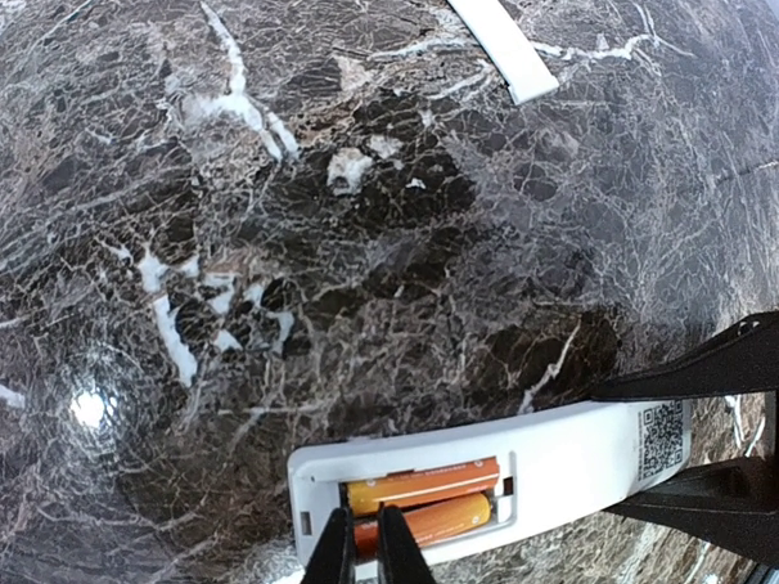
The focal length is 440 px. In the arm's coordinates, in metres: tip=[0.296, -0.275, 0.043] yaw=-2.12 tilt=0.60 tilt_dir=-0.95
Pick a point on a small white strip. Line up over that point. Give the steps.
Small white strip: at (489, 21)
Where the gripper would land: (357, 510)
Error right in the image ≈ 0.062 m
Error up in the image ≈ 0.171 m
Image right, in the arm's axes = (cos(yaw), sin(yaw)) = (cos(-2.12), sin(-2.12)) = (-0.522, -0.853)
Image up, in the arm's axes = (-sin(yaw), cos(yaw)) = (0.853, -0.522)
Move = error right × image right + error up × image up = 0.062 × (-0.522, -0.853) + 0.171 × (0.853, -0.522) = (0.113, -0.142) m
Target = tip + move = (0.296, -0.275) + (0.113, -0.142) = (0.409, -0.417) m
Length of the move = √(0.113² + (-0.142)²) = 0.181 m
Lined up to begin with (within 0.02 m)? 0.181 ≥ 0.02, so no
